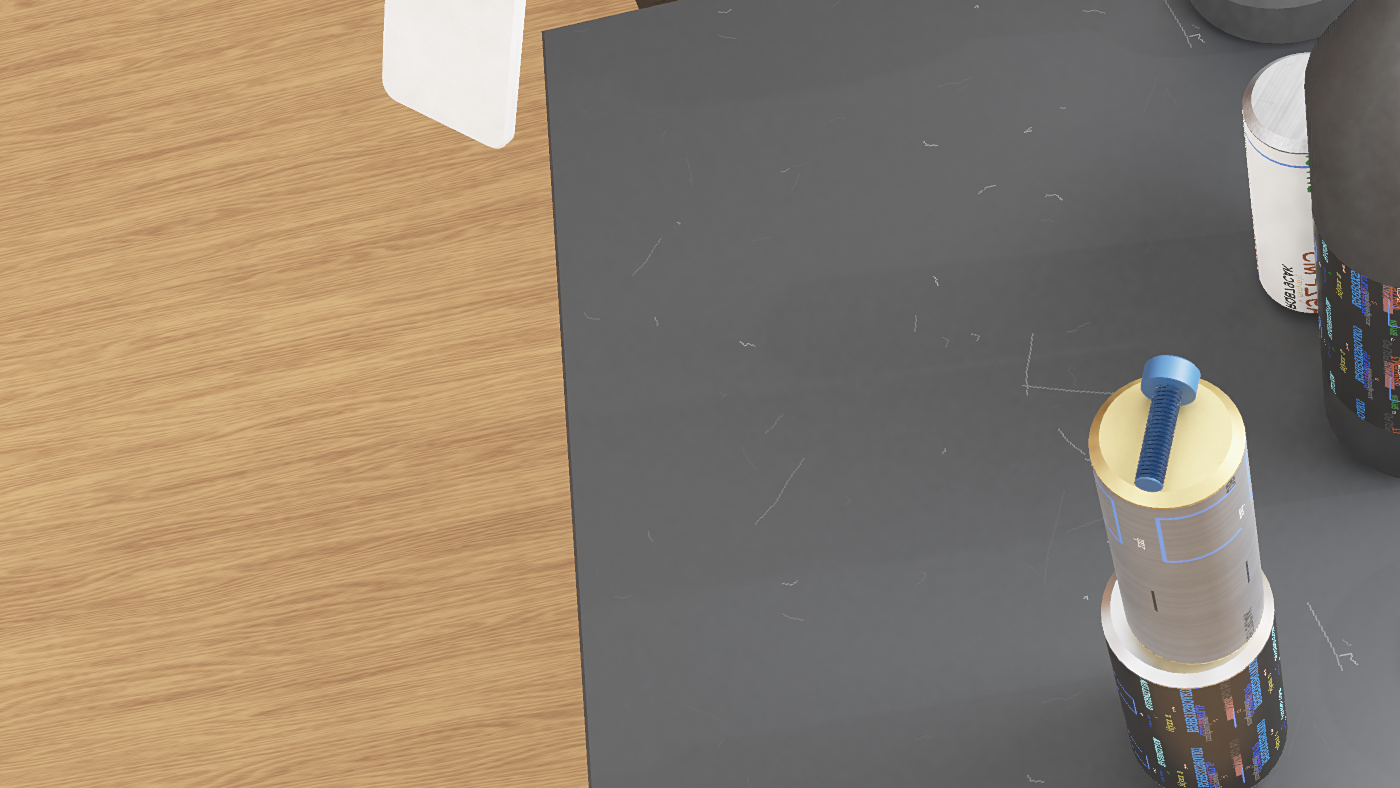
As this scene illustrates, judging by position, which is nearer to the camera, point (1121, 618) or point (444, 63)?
point (1121, 618)

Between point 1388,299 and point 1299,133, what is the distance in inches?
3.84

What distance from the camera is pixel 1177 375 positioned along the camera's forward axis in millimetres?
850

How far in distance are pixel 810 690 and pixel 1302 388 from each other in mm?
262

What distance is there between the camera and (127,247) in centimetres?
234.9

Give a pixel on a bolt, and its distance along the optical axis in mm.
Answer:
(1166,399), 851 mm

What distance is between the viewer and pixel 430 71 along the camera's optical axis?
111.4 centimetres

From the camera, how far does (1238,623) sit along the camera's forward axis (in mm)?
937

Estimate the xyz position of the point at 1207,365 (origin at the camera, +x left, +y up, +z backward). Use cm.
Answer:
(-23.4, 1.3, -116.5)

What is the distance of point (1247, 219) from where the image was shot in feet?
3.938

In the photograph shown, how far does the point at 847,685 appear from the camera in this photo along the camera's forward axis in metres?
1.125

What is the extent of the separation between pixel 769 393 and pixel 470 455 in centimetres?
95.2

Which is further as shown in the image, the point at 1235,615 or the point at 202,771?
the point at 202,771

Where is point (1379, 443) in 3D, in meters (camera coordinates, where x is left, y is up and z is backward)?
(-0.295, -0.021, -1.095)

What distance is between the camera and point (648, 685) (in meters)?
1.149

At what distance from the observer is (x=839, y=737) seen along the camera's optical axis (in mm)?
1113

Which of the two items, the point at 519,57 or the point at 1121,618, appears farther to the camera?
the point at 519,57

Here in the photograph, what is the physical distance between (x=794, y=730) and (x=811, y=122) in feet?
1.102
